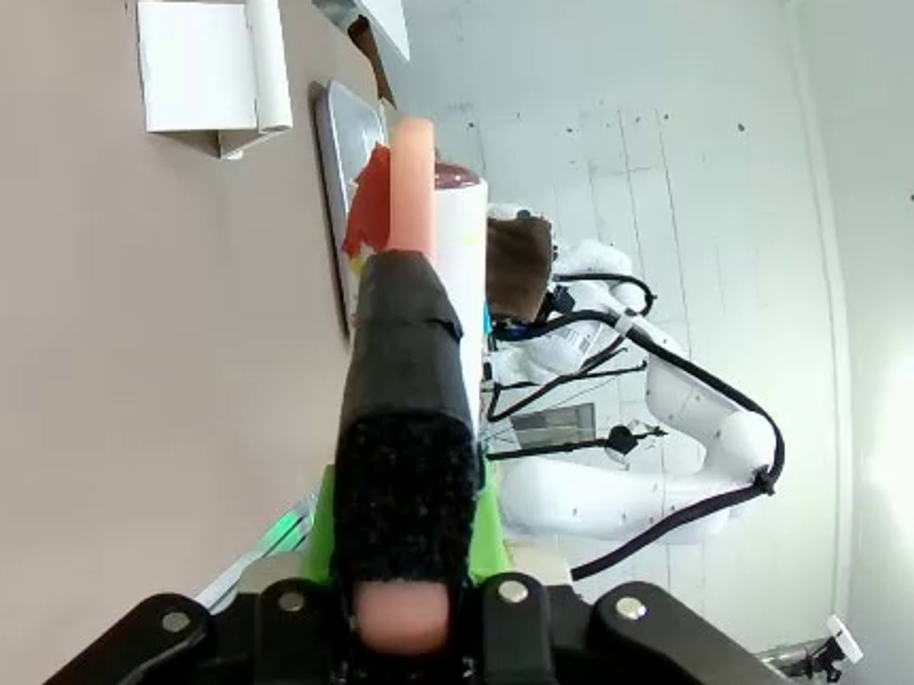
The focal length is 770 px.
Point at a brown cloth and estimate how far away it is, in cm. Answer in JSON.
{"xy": [520, 255], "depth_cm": 112.7}
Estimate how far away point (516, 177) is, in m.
4.04
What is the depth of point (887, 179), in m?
2.71
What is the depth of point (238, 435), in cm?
62.1
